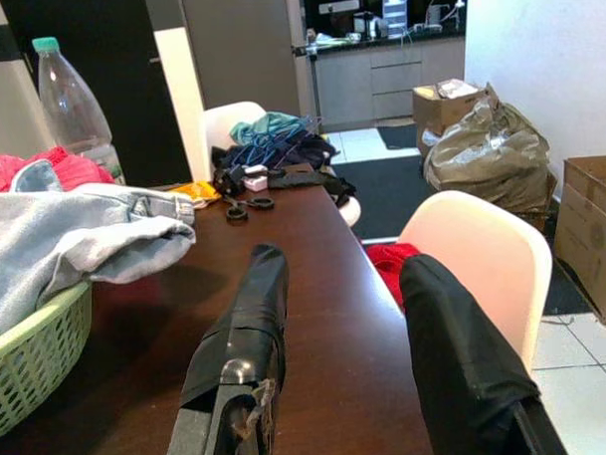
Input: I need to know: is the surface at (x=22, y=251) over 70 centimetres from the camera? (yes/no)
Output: no
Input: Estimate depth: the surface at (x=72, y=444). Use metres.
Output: about 0.273 metres
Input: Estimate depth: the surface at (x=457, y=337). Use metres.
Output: about 0.071 metres
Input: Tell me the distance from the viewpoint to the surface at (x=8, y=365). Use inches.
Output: about 9.9 inches
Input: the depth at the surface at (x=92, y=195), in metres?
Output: about 0.353 metres
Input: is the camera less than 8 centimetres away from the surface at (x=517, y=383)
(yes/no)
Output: yes
